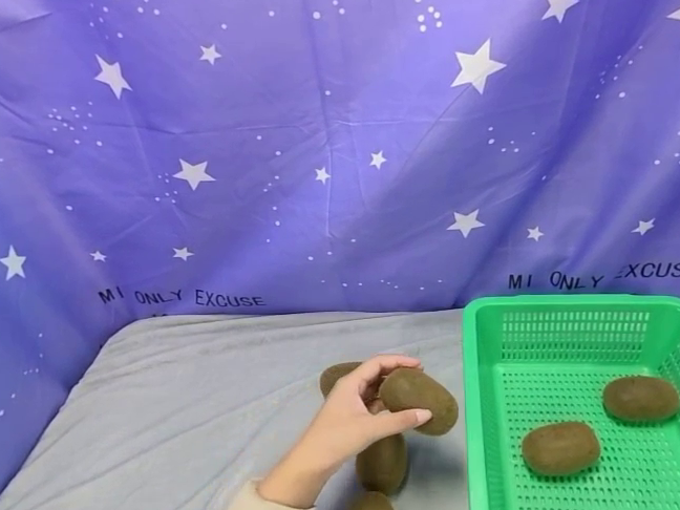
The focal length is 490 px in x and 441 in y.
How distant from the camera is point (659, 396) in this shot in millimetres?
492

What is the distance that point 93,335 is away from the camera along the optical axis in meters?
0.79

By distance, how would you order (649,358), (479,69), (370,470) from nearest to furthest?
(479,69) → (370,470) → (649,358)

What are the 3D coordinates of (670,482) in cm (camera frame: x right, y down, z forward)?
(33.1, 25.3, 45.3)

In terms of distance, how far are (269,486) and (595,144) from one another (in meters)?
0.52

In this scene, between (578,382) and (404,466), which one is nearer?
(404,466)

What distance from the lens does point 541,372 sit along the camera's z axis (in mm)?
591

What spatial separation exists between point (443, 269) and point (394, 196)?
0.16 m

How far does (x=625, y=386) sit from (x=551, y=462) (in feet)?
0.44

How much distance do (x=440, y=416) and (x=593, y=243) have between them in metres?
0.34

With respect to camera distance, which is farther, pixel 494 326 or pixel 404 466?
pixel 494 326

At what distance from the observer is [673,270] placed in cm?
61.8

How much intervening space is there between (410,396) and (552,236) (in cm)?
33.6

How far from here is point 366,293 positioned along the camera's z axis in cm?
69.8

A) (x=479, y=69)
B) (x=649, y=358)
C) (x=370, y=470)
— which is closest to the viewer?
(x=479, y=69)

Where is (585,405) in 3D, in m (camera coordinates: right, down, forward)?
(0.288, 0.195, 0.542)

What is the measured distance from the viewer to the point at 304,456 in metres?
0.40

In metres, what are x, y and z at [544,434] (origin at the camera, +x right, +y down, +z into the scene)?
(0.211, 0.205, 0.479)

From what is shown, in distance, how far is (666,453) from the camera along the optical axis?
0.48 meters

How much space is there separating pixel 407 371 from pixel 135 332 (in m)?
0.51

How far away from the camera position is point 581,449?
0.46 meters

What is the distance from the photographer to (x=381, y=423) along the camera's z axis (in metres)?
0.41
